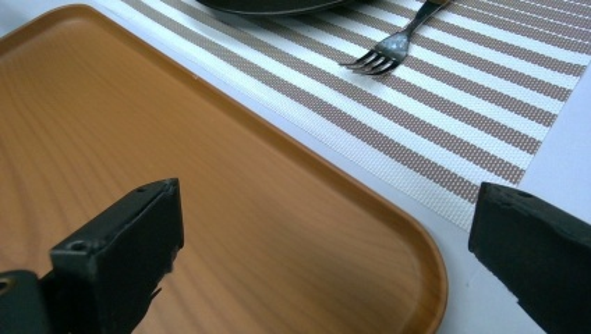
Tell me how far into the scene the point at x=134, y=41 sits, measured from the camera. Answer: Maybe 0.239 meters.
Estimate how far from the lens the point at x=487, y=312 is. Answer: About 0.130 meters from the camera.
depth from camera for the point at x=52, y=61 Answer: Around 0.252 meters.
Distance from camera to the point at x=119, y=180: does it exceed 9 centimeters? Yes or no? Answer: yes
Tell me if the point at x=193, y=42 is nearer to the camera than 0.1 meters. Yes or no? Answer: no
